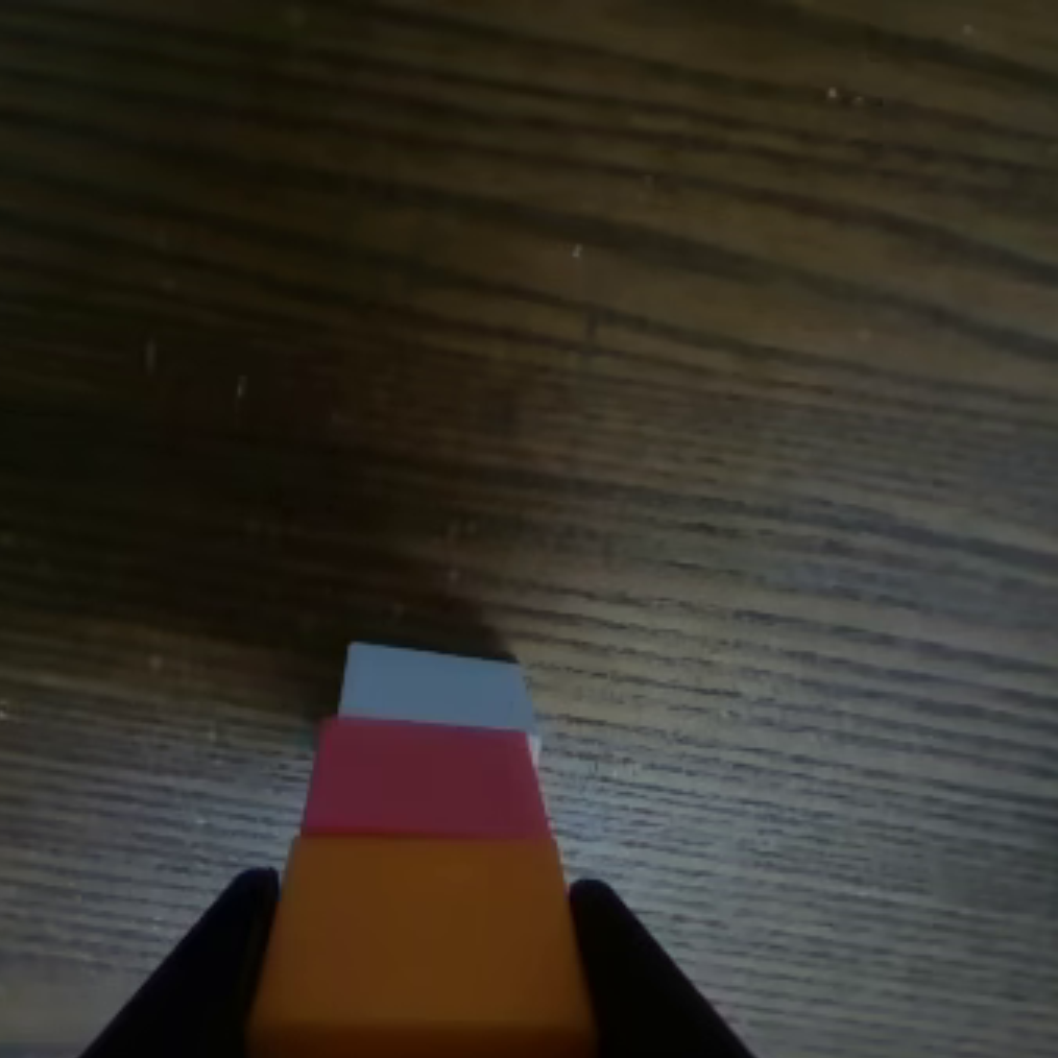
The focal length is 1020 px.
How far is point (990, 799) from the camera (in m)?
0.158
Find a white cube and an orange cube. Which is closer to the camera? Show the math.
White cube: pixel (436, 683), depth ≈ 14.0 cm
Orange cube: pixel (417, 975), depth ≈ 7.7 cm
Comparison: 7.7 < 14.0
Answer: orange cube
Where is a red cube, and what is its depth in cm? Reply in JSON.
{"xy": [427, 777], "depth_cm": 10.9}
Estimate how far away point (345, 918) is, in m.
0.083
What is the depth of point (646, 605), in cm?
15.0
